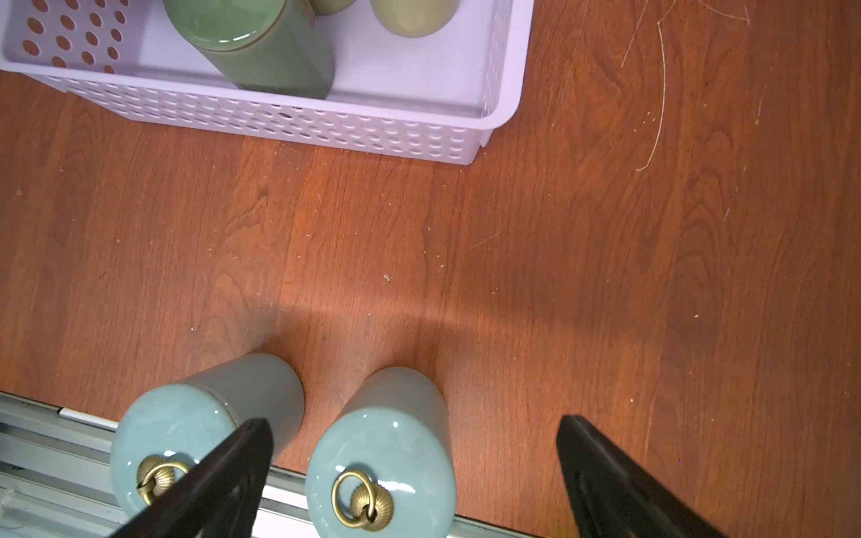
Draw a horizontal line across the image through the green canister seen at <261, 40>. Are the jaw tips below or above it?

Below.

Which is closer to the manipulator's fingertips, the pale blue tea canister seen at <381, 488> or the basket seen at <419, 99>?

The pale blue tea canister.

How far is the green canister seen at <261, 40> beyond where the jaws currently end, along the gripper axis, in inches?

~5.9 inches.

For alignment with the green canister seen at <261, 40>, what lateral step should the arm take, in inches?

Left by 3.7 inches.

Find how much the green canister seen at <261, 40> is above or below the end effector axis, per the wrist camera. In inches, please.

Up by 4.7 inches.

